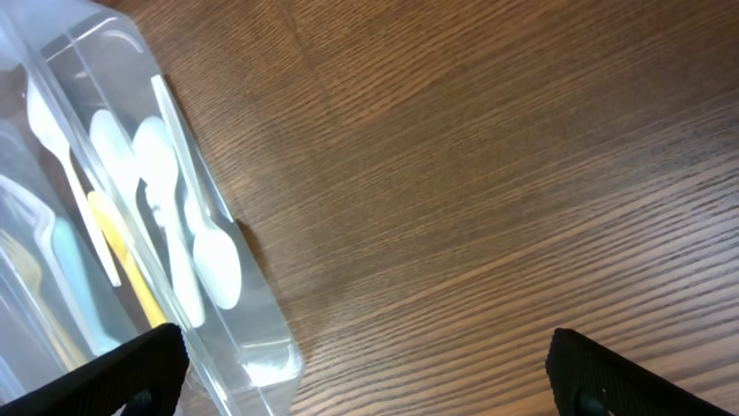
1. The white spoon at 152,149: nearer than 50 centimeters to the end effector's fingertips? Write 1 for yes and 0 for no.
1
